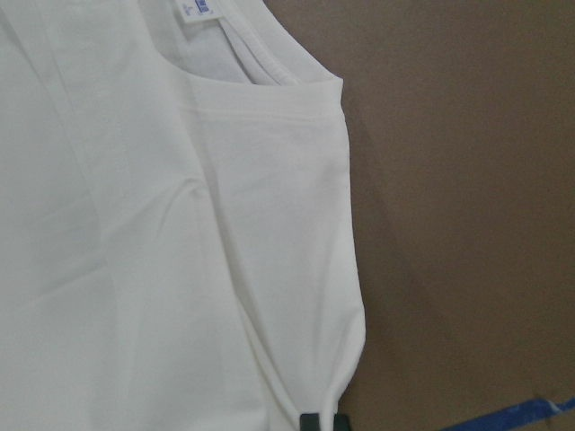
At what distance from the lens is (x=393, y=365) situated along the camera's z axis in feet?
0.689

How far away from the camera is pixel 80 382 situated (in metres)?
0.212

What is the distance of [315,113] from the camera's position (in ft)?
0.773

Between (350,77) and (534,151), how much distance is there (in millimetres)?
112

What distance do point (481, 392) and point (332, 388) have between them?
88 millimetres

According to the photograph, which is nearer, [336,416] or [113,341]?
[336,416]

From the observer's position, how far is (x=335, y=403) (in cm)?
16.4

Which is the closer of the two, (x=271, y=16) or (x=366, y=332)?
(x=366, y=332)

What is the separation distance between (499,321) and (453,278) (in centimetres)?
3.0

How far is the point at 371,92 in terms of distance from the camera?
24.3 cm

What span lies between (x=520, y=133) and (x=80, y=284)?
25.8cm

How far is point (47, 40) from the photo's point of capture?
9.83 inches

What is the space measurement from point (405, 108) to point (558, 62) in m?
0.096

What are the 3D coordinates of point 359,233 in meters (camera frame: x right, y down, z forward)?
(0.038, 0.011, 0.224)

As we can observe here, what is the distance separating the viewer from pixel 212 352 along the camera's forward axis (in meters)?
0.202

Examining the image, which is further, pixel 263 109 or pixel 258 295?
pixel 263 109

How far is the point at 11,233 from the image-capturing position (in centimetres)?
23.0

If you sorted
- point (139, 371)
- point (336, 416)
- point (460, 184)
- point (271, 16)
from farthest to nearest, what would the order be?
1. point (271, 16)
2. point (460, 184)
3. point (139, 371)
4. point (336, 416)

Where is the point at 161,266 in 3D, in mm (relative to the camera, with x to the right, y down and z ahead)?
(-67, 27, 217)

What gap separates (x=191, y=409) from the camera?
7.71 inches

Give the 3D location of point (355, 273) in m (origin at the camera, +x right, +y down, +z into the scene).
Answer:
(0.032, 0.029, 0.202)

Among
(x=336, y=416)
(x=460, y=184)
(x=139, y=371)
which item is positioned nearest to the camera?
(x=336, y=416)

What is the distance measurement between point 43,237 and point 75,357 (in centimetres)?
6.8
